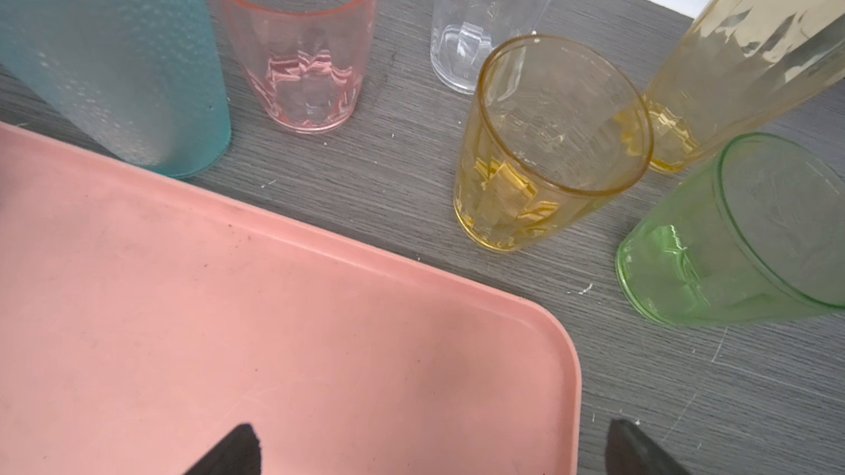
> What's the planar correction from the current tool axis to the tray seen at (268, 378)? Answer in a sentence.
The gripper should go 7.8 cm to the left and 5.6 cm down.
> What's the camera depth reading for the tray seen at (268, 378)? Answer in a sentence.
The photo places the tray seen at (268, 378) at a depth of 18.1 cm.
